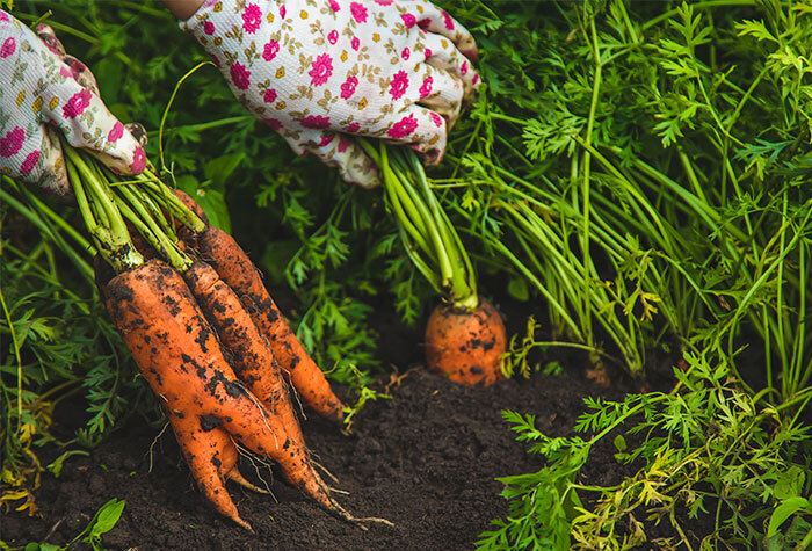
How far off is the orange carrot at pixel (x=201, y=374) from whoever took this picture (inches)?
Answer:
~21.9 inches
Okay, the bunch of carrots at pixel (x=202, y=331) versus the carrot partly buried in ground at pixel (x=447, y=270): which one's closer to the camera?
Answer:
the bunch of carrots
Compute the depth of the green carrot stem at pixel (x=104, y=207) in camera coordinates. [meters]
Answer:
~0.543 meters
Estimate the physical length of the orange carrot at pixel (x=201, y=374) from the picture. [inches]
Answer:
~6.9 inches
